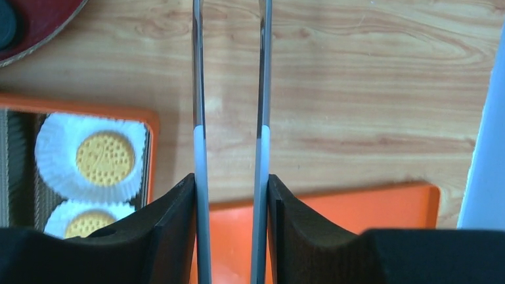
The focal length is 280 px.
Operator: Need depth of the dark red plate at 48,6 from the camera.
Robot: 22.4 cm.
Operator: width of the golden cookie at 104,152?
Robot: 5.1 cm.
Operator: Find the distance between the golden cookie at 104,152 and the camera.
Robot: 24.9 cm.
